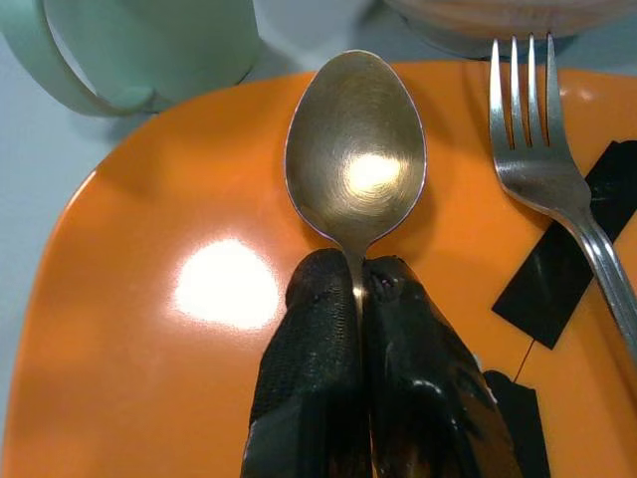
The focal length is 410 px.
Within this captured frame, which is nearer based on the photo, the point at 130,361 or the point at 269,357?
the point at 269,357

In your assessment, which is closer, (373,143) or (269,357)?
(269,357)

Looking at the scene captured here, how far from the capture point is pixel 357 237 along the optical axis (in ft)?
0.366

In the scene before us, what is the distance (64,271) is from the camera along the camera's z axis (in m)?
0.126

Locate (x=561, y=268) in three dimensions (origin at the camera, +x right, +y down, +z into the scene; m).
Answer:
(0.070, 0.007, 0.118)

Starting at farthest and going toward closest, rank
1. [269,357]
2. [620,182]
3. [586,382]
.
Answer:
[620,182], [586,382], [269,357]

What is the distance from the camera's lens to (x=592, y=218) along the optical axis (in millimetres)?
117

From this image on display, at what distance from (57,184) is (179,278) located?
6.7cm

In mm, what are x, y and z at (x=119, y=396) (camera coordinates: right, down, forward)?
(-54, 42, 109)

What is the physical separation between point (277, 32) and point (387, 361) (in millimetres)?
178

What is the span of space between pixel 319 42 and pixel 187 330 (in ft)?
0.469

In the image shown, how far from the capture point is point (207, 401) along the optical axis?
0.108 m

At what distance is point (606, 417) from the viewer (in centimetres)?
10.1

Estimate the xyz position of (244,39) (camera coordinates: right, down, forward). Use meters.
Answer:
(-0.029, -0.076, 0.149)

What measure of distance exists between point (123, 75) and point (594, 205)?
15.6 cm

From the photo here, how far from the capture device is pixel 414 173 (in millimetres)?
114

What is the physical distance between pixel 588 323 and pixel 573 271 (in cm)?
1.5

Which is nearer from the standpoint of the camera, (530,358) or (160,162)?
(530,358)

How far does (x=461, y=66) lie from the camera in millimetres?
147

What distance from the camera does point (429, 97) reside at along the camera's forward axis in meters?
0.142

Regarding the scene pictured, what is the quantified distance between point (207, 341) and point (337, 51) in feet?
0.457

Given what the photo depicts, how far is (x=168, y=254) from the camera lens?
12.5cm

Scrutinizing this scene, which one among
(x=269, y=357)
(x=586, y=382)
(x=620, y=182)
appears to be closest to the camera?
(x=269, y=357)
